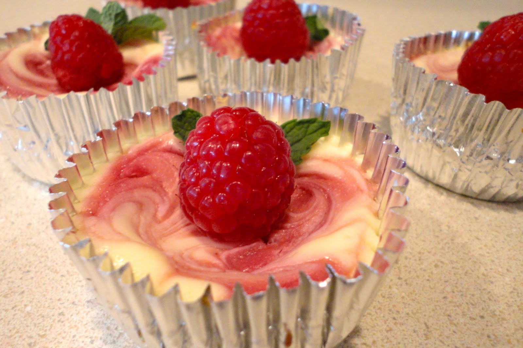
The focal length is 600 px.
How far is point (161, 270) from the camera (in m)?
0.119
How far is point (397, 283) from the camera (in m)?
0.147
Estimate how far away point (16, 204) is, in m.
0.172
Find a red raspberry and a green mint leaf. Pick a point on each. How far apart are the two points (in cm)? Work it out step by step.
Red raspberry: at (236, 174), depth ≈ 12.4 cm
Green mint leaf: at (139, 28), depth ≈ 19.5 cm
Gap in the image plane ≈ 5.9 cm
Depth gap = 19.5 - 12.4 = 7.1 cm
Total distance = √(gap in the image plane² + depth gap²) = √(5.9² + 7.1²) = 9.2 cm
